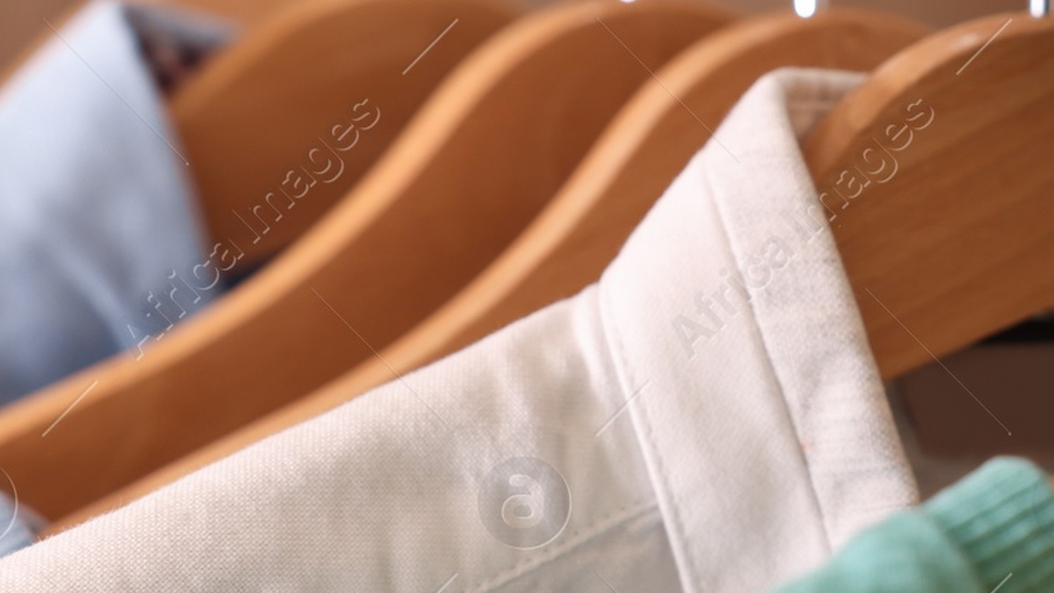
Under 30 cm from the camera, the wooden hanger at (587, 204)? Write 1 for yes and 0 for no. 0
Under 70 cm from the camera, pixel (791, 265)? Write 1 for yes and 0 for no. 1
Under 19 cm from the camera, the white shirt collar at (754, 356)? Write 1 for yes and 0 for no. 0
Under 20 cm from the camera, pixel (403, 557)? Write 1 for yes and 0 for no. 0
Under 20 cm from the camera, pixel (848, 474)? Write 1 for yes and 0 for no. 0
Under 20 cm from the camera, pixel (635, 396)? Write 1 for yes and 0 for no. 0
